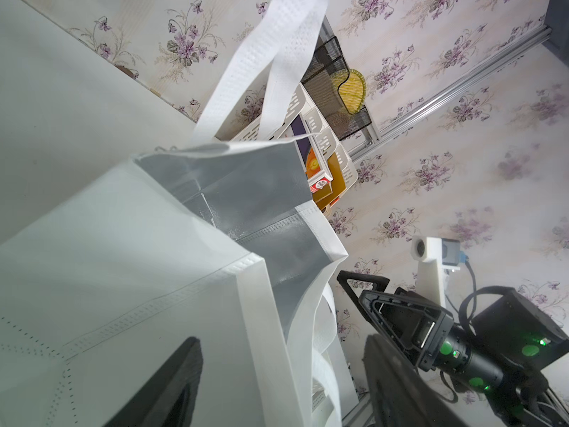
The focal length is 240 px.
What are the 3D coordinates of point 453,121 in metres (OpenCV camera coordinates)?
(0.601, -0.307, 0.844)

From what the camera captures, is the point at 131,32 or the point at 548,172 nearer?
the point at 131,32

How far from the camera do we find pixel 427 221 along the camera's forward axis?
0.82m

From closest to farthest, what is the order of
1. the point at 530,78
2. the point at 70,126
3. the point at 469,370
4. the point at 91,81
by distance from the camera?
the point at 469,370
the point at 70,126
the point at 91,81
the point at 530,78

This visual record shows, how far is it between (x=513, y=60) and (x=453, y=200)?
473 millimetres

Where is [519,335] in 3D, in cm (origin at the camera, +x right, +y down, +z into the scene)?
(25.3, 12.2, 25.8)

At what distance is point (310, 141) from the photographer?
0.49m

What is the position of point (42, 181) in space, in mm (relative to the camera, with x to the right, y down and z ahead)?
(-297, -37, 293)

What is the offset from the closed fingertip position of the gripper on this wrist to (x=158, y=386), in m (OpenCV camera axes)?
(-0.037, -0.003, -0.027)

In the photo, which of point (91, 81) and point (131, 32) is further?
point (131, 32)

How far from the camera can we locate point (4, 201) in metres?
0.26

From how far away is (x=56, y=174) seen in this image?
1.014 feet

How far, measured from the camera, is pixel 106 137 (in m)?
0.40

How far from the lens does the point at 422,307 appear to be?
26.6 centimetres

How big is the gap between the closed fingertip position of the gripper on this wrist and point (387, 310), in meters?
0.23

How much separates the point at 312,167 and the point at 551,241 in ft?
2.40

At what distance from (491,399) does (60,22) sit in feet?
2.80

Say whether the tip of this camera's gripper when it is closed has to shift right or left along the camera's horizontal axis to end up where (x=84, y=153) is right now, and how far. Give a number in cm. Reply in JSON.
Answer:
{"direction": "left", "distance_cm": 29.5}

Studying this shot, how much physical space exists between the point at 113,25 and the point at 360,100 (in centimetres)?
61.2

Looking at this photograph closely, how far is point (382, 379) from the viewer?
3.24 inches

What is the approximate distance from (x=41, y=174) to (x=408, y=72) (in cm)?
91.5

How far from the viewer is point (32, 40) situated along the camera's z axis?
0.36m

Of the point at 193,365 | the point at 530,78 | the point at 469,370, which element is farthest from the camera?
the point at 530,78

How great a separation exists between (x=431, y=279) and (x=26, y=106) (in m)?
0.56

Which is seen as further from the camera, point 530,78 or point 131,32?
point 530,78

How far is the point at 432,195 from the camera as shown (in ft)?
2.74

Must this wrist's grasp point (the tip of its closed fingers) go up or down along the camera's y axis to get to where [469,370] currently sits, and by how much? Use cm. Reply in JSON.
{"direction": "down", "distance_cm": 11.7}
